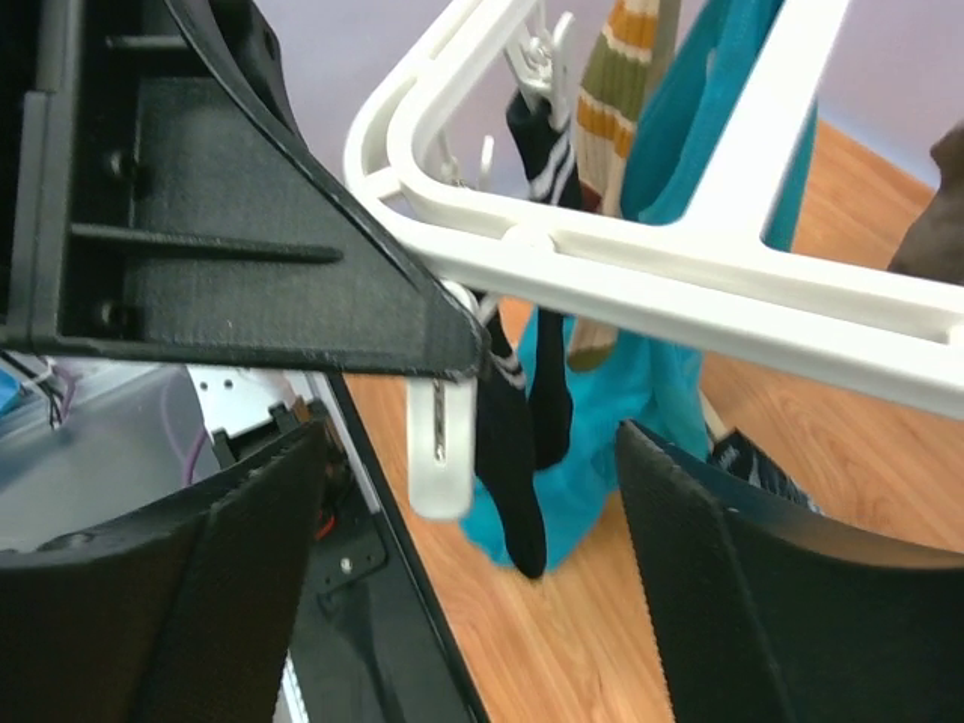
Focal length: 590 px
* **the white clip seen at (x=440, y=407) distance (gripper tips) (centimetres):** 2.6
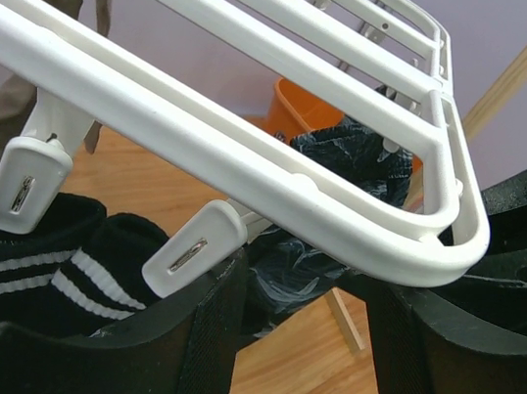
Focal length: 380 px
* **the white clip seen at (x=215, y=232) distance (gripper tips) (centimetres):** 3.7
